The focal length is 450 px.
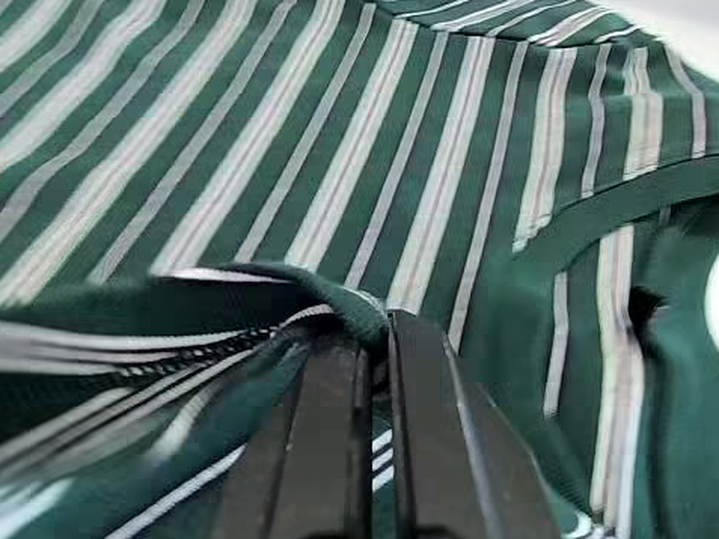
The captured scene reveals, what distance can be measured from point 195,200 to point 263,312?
108 millimetres

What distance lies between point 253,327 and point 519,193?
0.13 m

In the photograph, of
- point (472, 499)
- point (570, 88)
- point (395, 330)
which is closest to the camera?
point (472, 499)

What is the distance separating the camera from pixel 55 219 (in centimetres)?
18.3

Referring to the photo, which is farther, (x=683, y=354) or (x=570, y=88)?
(x=570, y=88)

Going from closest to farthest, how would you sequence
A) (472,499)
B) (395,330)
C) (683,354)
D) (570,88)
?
(472,499) < (395,330) < (683,354) < (570,88)

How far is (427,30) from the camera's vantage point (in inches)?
10.15

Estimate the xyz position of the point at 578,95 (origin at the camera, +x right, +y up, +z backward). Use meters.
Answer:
(0.102, 0.081, -0.228)

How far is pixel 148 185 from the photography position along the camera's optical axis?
0.650ft

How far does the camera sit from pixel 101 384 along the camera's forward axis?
0.354 feet

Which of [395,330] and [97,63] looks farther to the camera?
[97,63]

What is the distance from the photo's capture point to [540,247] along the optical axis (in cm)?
17.5

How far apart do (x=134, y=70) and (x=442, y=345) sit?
23.8 centimetres

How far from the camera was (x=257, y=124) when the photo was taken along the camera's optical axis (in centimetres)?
22.1

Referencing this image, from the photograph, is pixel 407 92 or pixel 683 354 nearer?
pixel 683 354

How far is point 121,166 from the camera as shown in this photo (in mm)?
202

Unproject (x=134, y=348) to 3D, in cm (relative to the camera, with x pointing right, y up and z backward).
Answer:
(-5.4, -1.9, -10.6)

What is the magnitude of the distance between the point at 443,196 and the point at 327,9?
149 millimetres

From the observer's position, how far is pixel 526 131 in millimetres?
215

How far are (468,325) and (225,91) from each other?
0.17 meters

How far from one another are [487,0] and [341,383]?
0.951ft

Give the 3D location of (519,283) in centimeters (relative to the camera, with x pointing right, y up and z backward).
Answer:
(5.6, -0.5, -16.5)

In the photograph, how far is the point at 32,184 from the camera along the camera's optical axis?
0.617 ft
